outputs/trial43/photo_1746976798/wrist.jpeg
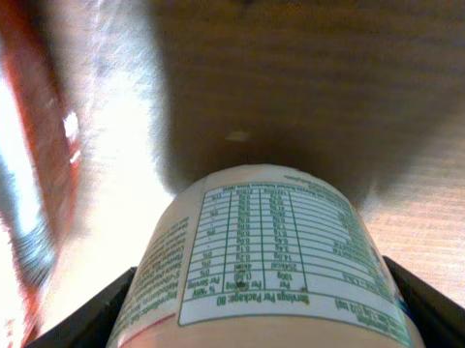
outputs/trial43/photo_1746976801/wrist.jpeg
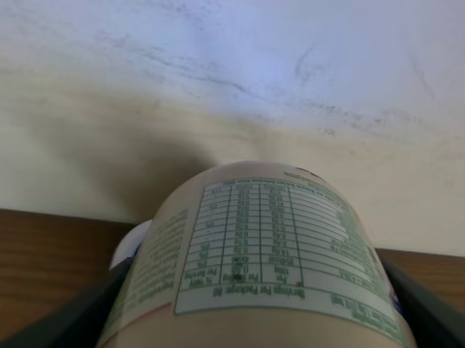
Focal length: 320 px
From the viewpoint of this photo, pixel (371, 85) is 160 mm away.
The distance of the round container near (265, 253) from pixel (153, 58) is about 108 mm.
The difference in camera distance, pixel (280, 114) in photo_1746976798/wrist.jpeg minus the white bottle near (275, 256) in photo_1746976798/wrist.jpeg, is 22 mm.
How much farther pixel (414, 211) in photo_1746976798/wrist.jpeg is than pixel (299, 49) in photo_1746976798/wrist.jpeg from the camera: 33 mm.
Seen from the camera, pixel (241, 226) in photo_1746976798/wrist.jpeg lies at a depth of 67 mm.
